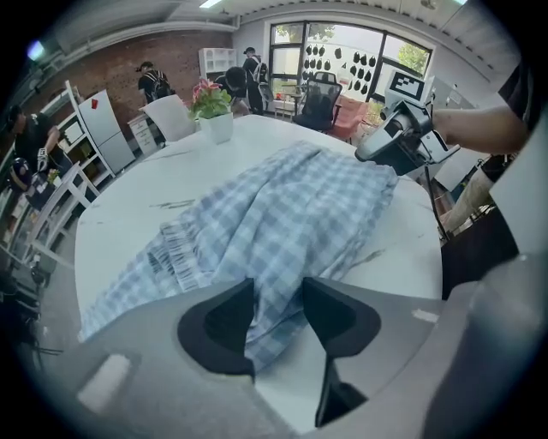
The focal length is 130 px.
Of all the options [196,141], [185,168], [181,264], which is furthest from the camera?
[196,141]

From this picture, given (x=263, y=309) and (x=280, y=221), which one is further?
(x=280, y=221)

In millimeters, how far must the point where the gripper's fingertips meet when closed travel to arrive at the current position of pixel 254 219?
60

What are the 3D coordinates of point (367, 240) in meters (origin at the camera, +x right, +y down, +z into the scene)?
(0.115, 0.033, 0.143)

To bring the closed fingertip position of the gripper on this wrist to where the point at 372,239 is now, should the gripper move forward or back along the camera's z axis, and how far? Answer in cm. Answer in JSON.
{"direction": "forward", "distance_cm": 3.4}

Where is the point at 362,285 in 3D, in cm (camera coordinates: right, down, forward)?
(9.0, 7.5, 11.1)

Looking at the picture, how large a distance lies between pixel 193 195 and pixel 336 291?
0.21 metres

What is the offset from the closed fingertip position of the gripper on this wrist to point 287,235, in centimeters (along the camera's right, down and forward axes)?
(0.2, -3.4, 1.0)

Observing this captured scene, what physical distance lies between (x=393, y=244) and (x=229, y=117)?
0.40 metres

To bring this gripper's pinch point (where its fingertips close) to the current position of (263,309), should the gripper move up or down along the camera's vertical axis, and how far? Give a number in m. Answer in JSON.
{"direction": "down", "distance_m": 0.025}

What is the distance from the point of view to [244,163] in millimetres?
232

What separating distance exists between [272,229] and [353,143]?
282.7cm

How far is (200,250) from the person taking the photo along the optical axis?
12.7 cm

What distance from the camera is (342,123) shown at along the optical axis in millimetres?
1668

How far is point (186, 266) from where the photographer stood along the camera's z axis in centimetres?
11.5

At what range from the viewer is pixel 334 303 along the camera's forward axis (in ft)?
0.20

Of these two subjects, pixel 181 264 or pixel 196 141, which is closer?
pixel 181 264

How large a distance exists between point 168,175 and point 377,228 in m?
0.38

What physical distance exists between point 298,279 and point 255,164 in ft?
0.67

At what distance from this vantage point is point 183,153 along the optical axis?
257mm

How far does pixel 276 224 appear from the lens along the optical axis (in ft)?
0.41

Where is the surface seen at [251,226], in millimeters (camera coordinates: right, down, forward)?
(-25, 12, 127)

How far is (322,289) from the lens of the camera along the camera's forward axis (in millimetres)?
74

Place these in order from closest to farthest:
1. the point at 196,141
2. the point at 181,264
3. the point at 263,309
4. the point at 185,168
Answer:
the point at 263,309 → the point at 181,264 → the point at 185,168 → the point at 196,141

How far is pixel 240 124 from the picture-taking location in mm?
377

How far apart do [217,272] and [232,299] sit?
0.05 m
